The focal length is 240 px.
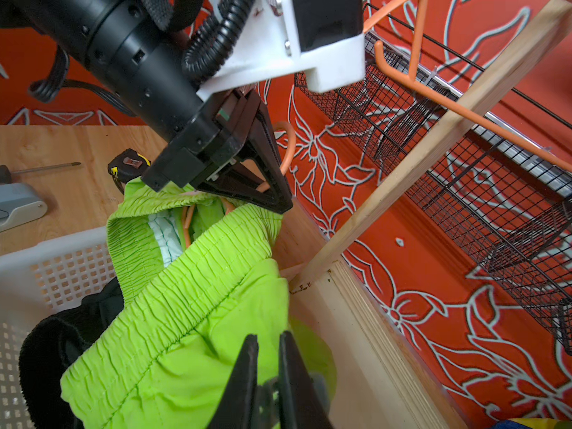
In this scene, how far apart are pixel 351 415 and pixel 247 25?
510 mm

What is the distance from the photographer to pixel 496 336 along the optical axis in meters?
0.48

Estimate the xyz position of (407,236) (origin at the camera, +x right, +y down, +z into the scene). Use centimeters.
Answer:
(27.0, 4.6, 56.1)

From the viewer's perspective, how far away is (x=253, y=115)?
0.15 m

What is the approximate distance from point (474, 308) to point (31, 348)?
68.7cm

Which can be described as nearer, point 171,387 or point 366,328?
point 171,387

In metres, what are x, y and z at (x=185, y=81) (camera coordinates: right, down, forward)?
(-0.056, -0.069, 0.127)

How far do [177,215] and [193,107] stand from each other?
188 mm

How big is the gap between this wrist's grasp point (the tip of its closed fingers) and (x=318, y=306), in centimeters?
44.4

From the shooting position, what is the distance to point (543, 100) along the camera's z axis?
0.38m

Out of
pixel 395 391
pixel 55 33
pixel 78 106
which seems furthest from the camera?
pixel 78 106

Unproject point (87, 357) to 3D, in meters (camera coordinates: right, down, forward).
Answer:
(-0.141, 0.094, 0.161)

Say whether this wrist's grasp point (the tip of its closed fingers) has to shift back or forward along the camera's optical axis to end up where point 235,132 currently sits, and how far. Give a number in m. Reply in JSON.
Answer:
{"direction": "forward", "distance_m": 0.033}

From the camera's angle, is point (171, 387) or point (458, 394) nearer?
point (171, 387)

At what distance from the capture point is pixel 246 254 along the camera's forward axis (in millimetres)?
181

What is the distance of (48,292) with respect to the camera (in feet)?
0.92

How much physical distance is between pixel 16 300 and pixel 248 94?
334 mm

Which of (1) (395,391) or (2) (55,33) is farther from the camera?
(1) (395,391)

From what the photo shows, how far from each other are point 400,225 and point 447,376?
32.1cm

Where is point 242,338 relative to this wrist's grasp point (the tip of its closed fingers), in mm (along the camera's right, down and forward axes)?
(-24, 29, 65)

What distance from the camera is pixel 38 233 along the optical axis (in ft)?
1.16

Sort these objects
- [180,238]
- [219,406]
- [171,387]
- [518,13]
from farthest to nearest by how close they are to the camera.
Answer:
[518,13], [180,238], [171,387], [219,406]

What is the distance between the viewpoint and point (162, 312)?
0.542 ft

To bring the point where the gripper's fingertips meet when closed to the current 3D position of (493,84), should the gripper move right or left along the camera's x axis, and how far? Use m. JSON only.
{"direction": "right", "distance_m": 0.200}

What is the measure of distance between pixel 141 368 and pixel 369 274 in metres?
0.58

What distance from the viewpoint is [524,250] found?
0.43m

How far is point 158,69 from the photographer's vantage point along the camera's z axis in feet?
0.40
